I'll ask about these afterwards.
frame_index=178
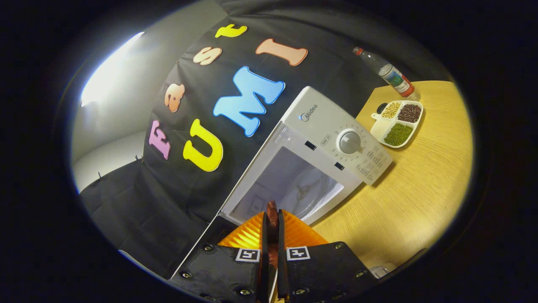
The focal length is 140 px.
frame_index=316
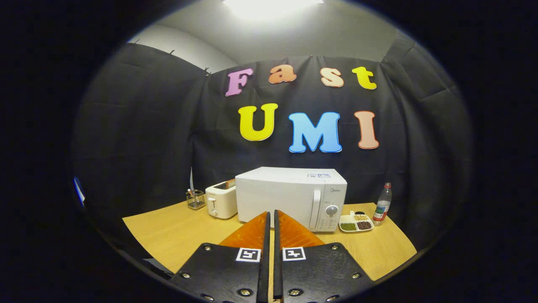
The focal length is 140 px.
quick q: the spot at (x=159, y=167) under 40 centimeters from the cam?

No.

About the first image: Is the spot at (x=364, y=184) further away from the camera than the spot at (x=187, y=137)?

No.

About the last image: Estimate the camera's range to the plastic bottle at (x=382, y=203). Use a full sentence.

Relative to the camera, the plastic bottle at (x=382, y=203) sits at a depth of 36.6 centimeters.

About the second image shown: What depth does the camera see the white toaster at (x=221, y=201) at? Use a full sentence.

The z-distance from the camera to the white toaster at (x=221, y=201) is 52.5 centimeters.

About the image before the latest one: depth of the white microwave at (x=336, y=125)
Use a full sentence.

Seen from the camera, the white microwave at (x=336, y=125) lies at a depth of 19.2 centimeters.

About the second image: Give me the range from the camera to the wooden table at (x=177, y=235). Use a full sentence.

Looking through the camera, the wooden table at (x=177, y=235) is about 33.8 centimeters away.

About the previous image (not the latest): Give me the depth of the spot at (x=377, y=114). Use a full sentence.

The image puts the spot at (x=377, y=114) at a depth of 32.7 centimeters.

